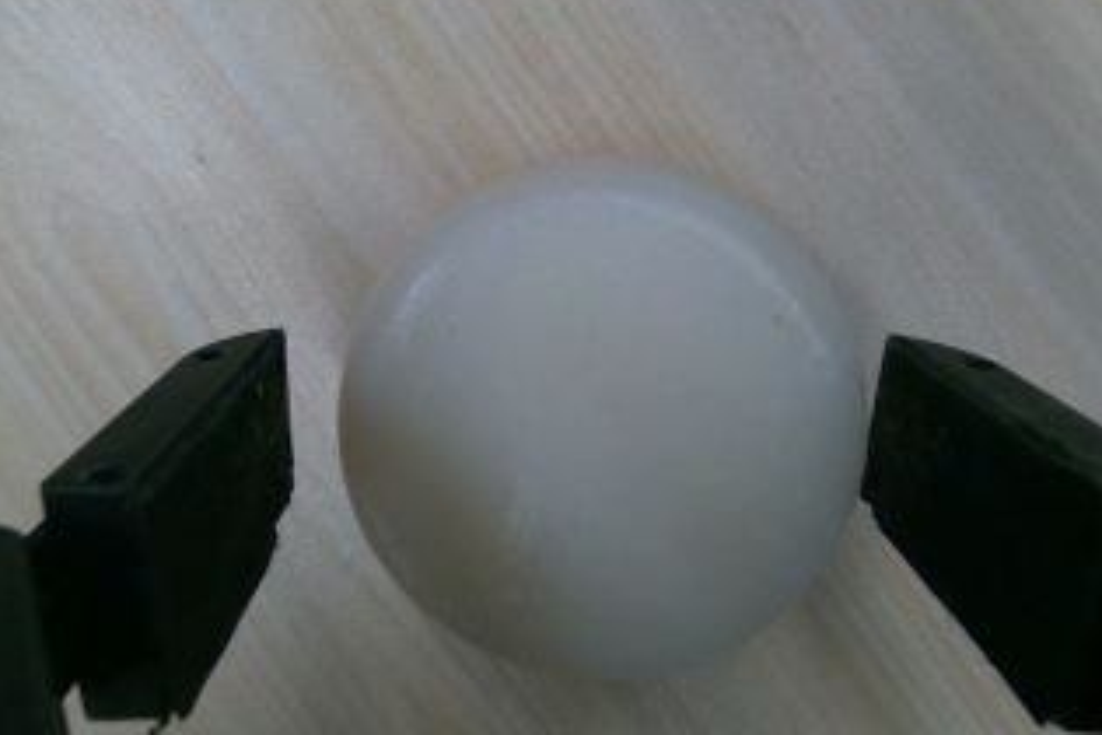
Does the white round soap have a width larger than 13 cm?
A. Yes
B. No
B
